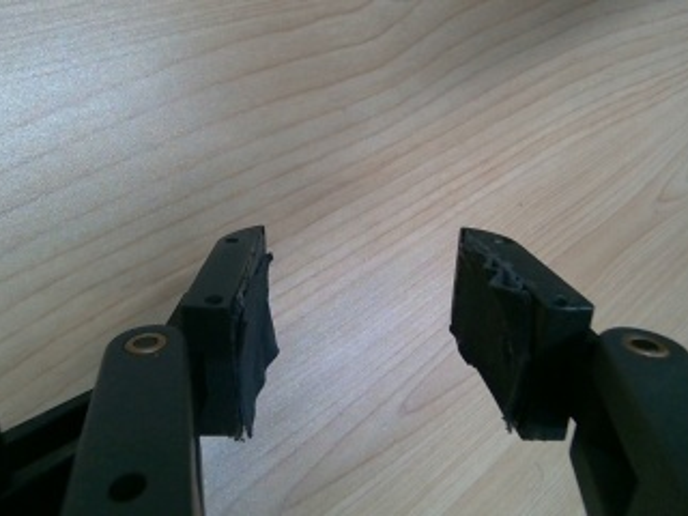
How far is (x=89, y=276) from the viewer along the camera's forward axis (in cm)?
10.9

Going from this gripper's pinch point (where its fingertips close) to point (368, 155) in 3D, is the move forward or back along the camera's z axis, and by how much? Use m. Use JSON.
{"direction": "forward", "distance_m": 0.039}

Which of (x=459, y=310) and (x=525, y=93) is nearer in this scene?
(x=459, y=310)

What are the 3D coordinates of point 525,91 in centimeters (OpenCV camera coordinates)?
(7.2, -6.7, 19.1)

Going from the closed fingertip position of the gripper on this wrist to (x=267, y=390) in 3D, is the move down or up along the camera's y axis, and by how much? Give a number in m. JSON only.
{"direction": "down", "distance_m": 0.036}

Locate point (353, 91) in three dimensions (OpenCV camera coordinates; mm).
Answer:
(3, -52, 147)

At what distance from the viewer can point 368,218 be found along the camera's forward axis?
0.15m

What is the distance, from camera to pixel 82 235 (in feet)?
0.35

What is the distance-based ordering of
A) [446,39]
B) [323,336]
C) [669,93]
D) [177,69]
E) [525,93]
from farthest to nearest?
[669,93], [525,93], [446,39], [323,336], [177,69]

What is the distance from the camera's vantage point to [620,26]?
225 millimetres

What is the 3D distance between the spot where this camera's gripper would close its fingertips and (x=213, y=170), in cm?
4.8

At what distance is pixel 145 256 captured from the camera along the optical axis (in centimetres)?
11.6

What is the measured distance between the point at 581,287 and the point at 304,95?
153 mm

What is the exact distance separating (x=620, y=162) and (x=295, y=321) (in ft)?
0.60

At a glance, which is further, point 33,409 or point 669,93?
point 669,93

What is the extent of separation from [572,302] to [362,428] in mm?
97

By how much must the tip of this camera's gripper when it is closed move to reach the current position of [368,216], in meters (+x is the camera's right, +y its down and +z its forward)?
(0.005, -0.016, 0.040)

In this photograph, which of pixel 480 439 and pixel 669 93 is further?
pixel 669 93

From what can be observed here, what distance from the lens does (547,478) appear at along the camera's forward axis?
206mm

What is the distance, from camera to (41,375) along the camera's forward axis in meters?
0.10

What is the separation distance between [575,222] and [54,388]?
0.20m

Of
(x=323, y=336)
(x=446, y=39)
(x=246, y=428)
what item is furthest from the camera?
(x=446, y=39)

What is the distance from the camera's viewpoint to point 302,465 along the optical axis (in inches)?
5.58

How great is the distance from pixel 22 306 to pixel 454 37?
6.28 inches

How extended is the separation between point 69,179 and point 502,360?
10.2 cm

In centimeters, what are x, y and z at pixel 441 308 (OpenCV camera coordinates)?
(3.5, 1.8, 17.0)

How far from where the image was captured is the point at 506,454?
191mm
